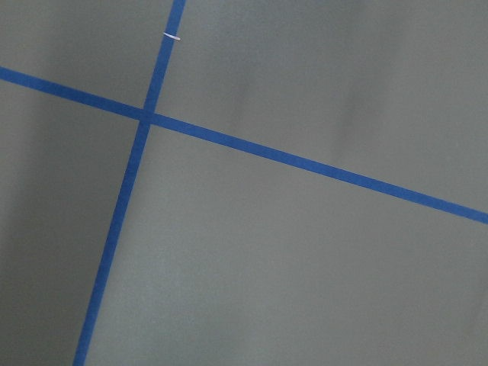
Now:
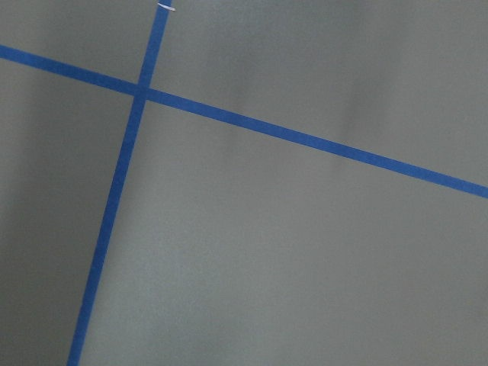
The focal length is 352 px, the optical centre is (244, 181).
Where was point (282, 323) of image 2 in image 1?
[279, 341]
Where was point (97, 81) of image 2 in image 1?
[104, 105]
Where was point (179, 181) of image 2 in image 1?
[181, 202]
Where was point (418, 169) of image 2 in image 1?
[411, 193]
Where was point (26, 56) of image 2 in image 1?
[35, 81]
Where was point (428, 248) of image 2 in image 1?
[420, 269]
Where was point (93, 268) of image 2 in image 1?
[96, 286]
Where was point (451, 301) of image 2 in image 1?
[443, 320]
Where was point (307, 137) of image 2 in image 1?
[305, 161]
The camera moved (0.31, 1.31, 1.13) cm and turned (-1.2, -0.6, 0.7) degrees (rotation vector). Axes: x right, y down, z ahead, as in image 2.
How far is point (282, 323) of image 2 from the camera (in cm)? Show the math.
In image 1: (279, 341)
Lens distortion: small
Without the rotation = (279, 341) rotated by (1.2, 0.6, -0.7) degrees = (284, 332)
Parallax in y = 332 − 323 = 9 px, too small to triangulate
Estimated depth ≈ 32.8 cm
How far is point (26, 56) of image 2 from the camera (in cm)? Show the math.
In image 1: (35, 81)
Lens distortion: small
Without the rotation = (35, 81) rotated by (1.2, 0.6, -0.7) degrees = (37, 76)
Parallax in y = 76 − 56 = 20 px
Pixels from centre = 76 − 181 = -105 px
Depth = (focal length × move down − pixels from centre × move ahead) ÷ parallax = (352 × 1.31 − (-105) × 1.13) ÷ 20 = (461.12 − (-118.65)) ÷ 20 = 579.77 ÷ 20 = 29.0 cm
